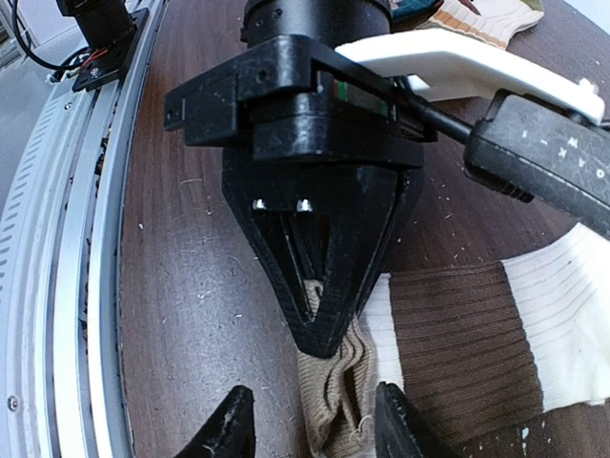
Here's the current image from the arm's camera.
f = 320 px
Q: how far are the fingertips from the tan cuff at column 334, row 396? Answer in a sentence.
The separation between the fingertips and the tan cuff at column 334, row 396 measures 0.027 meters.
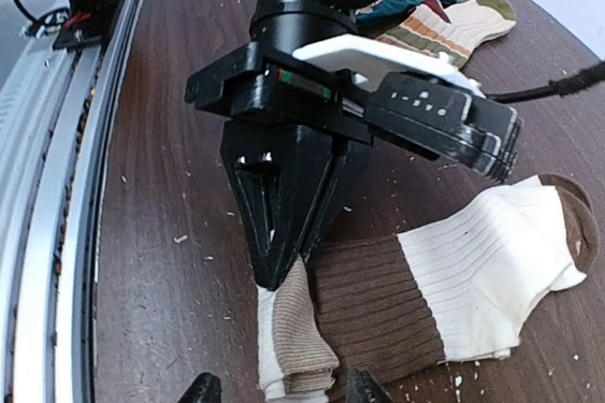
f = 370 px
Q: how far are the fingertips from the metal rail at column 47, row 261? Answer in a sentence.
The separation between the fingertips and the metal rail at column 47, row 261 measures 0.175 meters.
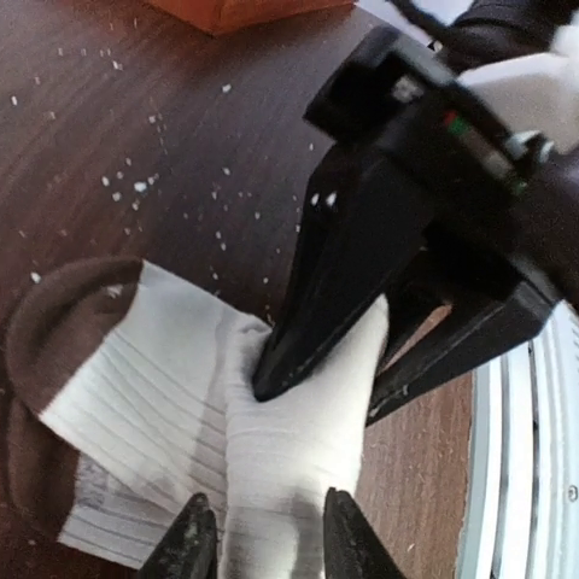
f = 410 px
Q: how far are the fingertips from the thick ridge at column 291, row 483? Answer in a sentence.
The separation between the fingertips and the thick ridge at column 291, row 483 measures 0.009 meters.
